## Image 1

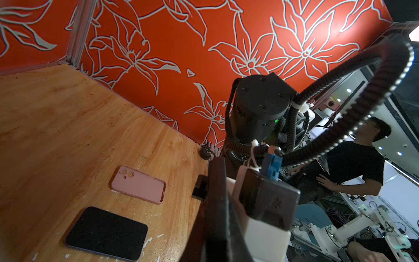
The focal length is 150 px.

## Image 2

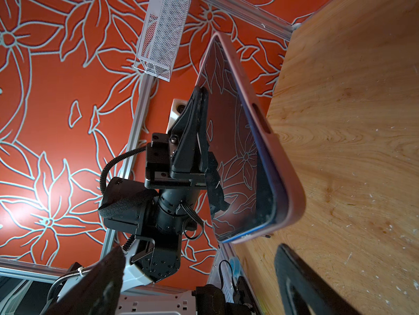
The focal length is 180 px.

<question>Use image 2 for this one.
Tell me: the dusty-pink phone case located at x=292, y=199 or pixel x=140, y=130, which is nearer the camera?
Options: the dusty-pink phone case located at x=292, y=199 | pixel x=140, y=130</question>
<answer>the dusty-pink phone case located at x=292, y=199</answer>
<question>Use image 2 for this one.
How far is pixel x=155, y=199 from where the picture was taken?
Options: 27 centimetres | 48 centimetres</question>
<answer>27 centimetres</answer>
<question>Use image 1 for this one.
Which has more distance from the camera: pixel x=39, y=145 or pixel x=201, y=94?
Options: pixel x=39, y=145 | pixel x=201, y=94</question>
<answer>pixel x=201, y=94</answer>
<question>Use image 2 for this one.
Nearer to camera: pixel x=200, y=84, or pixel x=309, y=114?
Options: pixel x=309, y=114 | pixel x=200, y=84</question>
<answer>pixel x=200, y=84</answer>
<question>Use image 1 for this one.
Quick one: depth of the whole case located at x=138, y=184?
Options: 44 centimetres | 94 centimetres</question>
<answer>44 centimetres</answer>
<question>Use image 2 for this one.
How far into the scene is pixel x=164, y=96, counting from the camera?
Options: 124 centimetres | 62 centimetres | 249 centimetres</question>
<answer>62 centimetres</answer>
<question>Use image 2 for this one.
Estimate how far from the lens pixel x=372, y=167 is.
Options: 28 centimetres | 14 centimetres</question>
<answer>28 centimetres</answer>
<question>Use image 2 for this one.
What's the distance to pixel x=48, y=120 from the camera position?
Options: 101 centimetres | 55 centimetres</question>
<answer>55 centimetres</answer>
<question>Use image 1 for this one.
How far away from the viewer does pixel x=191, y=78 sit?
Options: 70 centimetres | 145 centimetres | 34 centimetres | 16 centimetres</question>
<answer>70 centimetres</answer>
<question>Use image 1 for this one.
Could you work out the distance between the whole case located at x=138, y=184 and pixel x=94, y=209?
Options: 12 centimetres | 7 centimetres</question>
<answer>12 centimetres</answer>
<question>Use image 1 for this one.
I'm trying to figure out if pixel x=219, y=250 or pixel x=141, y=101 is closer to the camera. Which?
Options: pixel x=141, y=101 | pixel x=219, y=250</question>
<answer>pixel x=219, y=250</answer>
